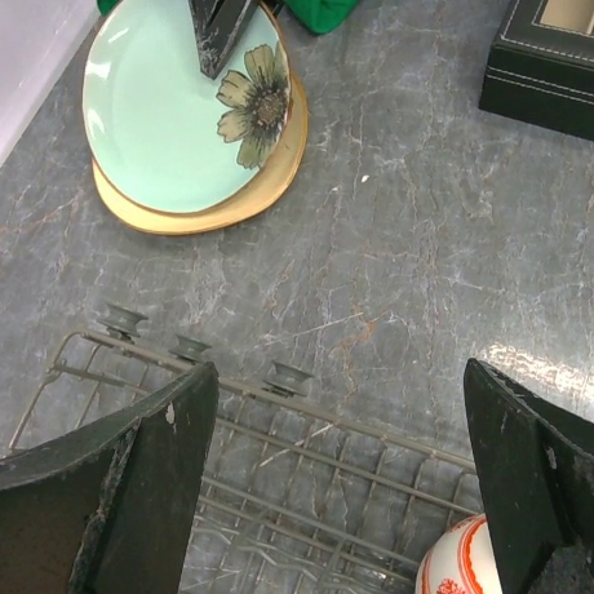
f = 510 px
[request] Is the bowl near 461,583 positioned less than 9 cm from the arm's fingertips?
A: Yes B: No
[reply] B: No
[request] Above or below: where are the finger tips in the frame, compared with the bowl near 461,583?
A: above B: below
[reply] A: above
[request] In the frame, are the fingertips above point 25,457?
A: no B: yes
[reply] B: yes
